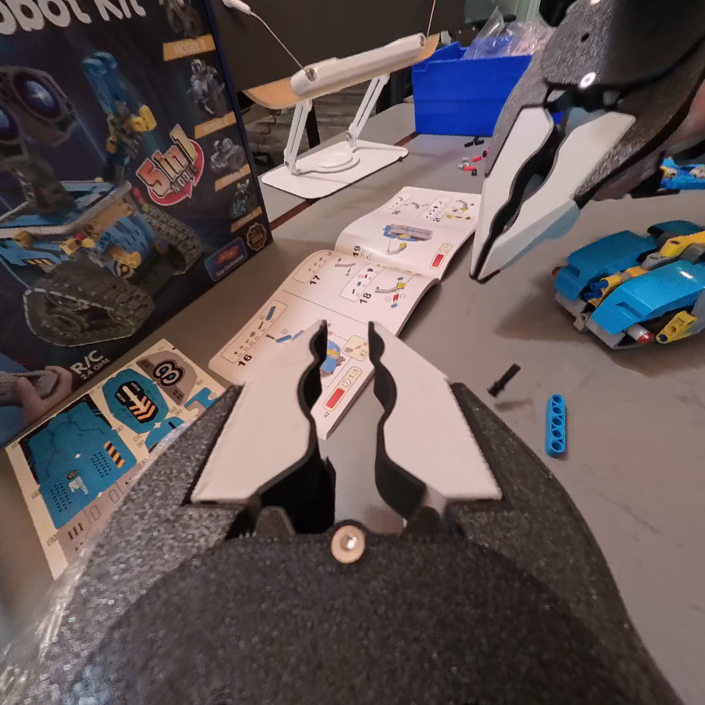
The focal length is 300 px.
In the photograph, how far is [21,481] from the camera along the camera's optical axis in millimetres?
201

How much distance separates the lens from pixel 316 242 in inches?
14.14

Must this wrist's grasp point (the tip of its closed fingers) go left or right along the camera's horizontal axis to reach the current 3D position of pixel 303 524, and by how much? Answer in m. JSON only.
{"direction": "left", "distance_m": 0.026}

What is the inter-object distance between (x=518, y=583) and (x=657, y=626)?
0.148m

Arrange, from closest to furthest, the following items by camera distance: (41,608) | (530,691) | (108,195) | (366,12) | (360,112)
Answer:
1. (530,691)
2. (41,608)
3. (108,195)
4. (366,12)
5. (360,112)

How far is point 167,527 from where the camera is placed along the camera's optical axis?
0.189 feet

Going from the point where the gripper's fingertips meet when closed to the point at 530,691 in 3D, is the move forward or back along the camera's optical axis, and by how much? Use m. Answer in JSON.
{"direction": "back", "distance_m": 0.115}

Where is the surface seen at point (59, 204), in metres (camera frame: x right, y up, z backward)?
(-0.193, 0.097, -0.194)

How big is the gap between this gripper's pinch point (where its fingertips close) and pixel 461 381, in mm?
103

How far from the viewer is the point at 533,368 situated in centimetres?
21.0

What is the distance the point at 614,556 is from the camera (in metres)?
0.139

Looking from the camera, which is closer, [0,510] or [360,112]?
[0,510]

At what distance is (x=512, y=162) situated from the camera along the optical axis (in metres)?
0.186

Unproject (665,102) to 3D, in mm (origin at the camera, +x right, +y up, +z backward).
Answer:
(146, 117, -138)

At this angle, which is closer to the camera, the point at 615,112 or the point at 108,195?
the point at 615,112

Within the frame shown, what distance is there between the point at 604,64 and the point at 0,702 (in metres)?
0.371

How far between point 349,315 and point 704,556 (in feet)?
0.777

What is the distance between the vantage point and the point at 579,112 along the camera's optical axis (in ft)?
0.578

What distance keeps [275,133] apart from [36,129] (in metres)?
3.858

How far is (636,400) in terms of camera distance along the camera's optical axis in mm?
185

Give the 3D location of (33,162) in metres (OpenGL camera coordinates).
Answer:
(-0.191, 0.114, -0.177)

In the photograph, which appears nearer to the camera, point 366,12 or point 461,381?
point 461,381

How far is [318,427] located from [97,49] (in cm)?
27.1

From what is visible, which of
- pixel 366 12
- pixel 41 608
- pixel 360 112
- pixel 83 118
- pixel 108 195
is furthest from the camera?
pixel 360 112

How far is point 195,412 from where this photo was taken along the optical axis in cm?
22.1

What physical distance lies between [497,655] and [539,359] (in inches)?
8.35

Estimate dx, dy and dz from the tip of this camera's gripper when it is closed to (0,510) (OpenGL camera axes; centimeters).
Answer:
(-22.6, -11.6, -3.7)
